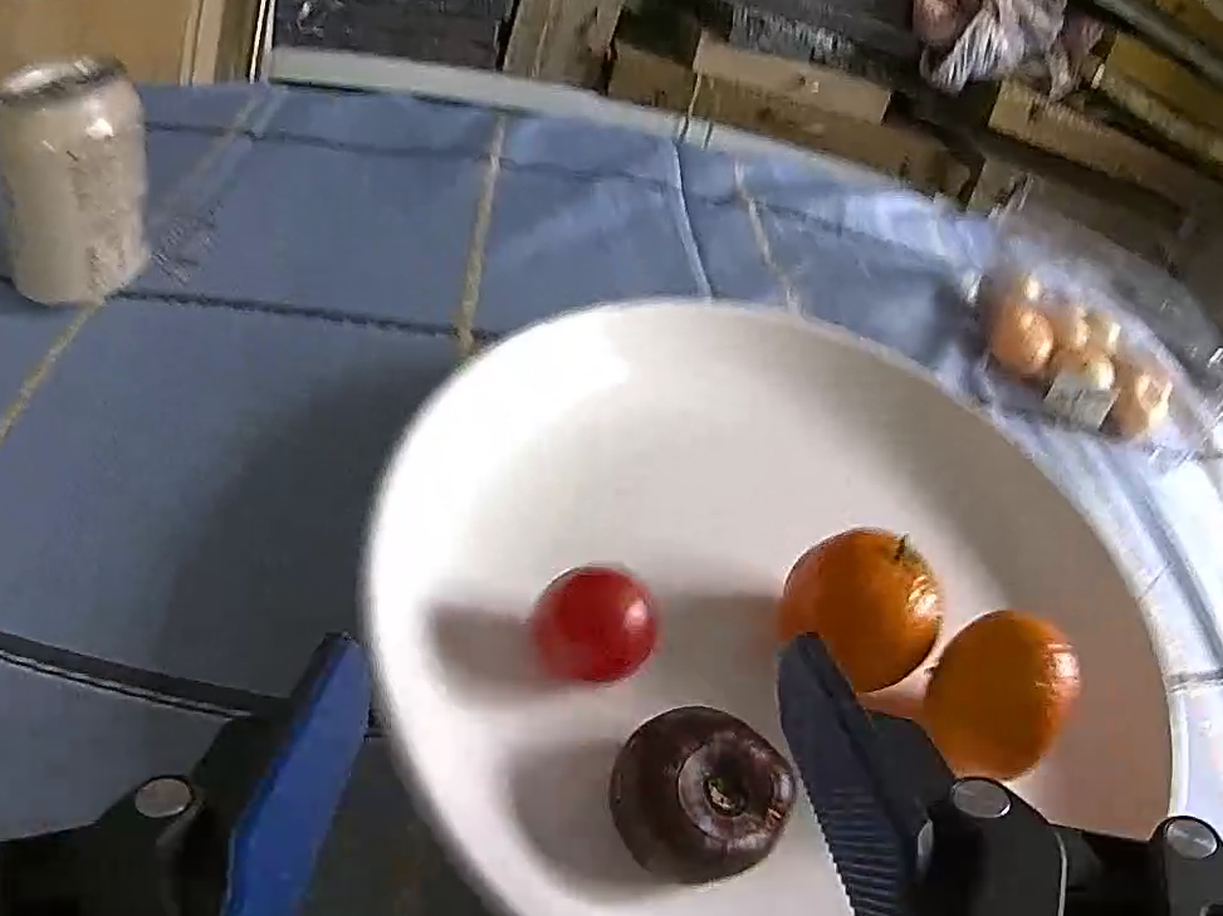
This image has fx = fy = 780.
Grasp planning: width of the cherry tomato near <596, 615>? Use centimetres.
3.1 centimetres.
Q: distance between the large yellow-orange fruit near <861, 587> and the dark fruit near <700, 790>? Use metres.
0.071 metres.
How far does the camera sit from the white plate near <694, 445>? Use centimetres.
27.0 centimetres.
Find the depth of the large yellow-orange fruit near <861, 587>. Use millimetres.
191 millimetres.
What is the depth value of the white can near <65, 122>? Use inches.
8.5 inches.
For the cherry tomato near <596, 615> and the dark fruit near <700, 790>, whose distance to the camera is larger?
The cherry tomato.
